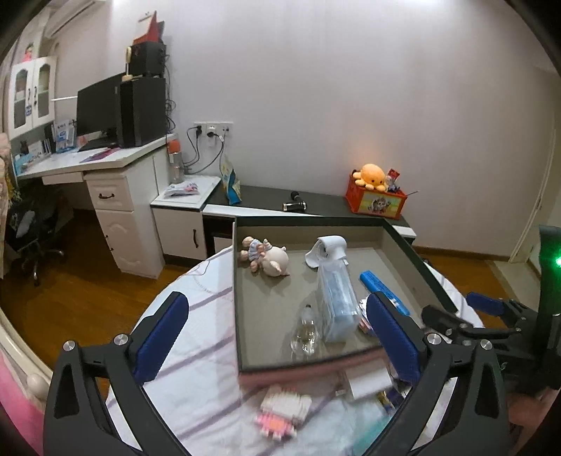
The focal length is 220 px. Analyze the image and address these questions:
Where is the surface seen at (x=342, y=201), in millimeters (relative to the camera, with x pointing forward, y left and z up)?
(1284, -415, 181)

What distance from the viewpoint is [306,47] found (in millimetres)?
850

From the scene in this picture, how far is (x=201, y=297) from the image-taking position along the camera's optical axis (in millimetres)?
267

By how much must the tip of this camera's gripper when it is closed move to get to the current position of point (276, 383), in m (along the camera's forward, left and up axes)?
(0.043, -0.001, -0.115)

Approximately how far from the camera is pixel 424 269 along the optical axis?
271 millimetres

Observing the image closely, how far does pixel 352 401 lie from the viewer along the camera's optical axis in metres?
0.158

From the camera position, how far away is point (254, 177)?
130.5 cm

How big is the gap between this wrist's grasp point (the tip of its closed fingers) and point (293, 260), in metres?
0.215

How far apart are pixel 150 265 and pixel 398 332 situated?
4.101 feet

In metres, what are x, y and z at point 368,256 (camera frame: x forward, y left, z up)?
(0.365, -0.170, -0.047)

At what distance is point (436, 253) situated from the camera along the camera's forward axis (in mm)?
1565

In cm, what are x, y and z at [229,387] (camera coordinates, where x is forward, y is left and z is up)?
(17.4, 4.6, -15.9)

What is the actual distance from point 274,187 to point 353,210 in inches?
19.95

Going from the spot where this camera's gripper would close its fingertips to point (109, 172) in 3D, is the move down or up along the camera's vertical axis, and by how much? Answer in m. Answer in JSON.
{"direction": "up", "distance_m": 0.299}

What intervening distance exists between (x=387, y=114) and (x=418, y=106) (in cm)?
23.9

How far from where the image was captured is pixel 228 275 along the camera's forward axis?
0.306 metres

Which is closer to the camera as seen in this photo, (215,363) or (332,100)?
(215,363)

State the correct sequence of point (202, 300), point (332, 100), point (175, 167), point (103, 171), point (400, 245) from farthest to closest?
point (175, 167), point (332, 100), point (103, 171), point (400, 245), point (202, 300)

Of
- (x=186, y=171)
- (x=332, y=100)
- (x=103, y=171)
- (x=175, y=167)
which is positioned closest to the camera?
(x=103, y=171)

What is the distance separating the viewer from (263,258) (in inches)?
11.45

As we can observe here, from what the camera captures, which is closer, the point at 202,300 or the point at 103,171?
the point at 202,300

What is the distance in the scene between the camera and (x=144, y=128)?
0.874m

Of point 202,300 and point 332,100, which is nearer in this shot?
point 202,300

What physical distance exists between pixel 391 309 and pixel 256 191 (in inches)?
48.15

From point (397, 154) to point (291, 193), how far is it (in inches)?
29.05

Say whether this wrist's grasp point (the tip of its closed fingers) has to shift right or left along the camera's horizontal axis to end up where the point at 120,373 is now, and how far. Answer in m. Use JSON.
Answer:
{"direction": "left", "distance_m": 0.049}

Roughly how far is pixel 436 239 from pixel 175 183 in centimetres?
205.0
